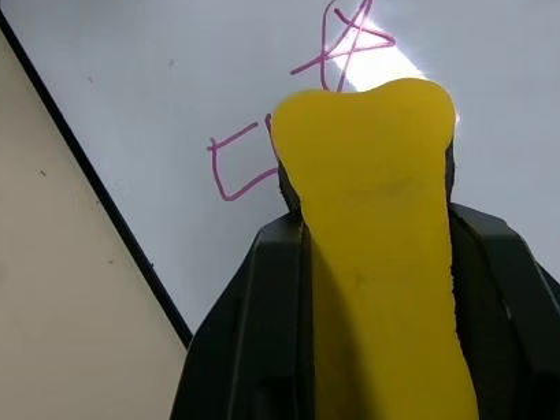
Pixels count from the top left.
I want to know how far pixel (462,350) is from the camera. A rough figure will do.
3 in
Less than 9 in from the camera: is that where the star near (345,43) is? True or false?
true
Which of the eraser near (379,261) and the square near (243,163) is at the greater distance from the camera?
the square
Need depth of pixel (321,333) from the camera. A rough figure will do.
3 in
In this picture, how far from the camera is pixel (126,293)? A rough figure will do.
8 in
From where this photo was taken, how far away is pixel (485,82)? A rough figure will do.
7 in
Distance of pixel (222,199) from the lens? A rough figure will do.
8 in
